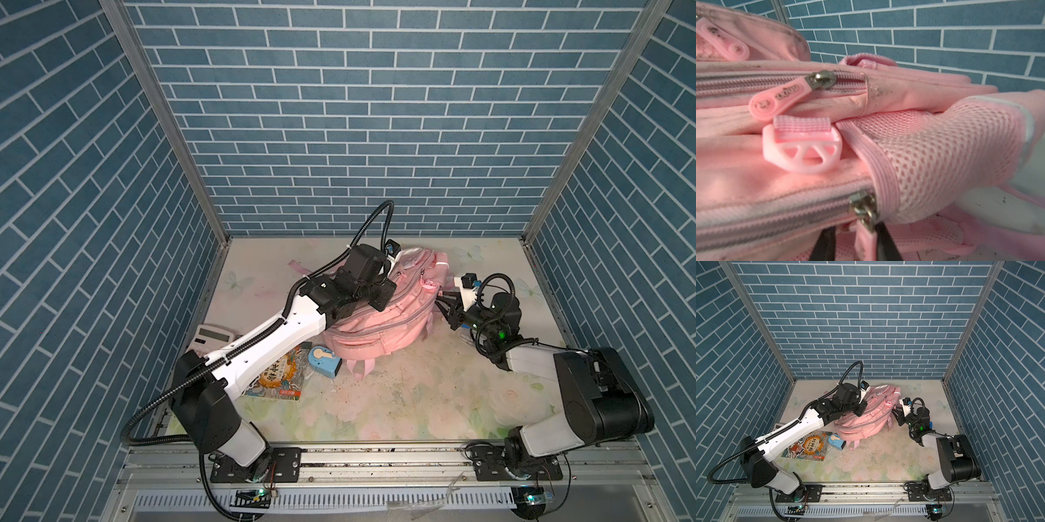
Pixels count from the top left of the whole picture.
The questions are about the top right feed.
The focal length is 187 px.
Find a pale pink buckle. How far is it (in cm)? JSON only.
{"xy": [802, 152], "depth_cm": 7.3}
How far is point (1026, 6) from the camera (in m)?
0.299
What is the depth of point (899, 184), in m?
0.072
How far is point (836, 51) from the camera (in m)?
0.670
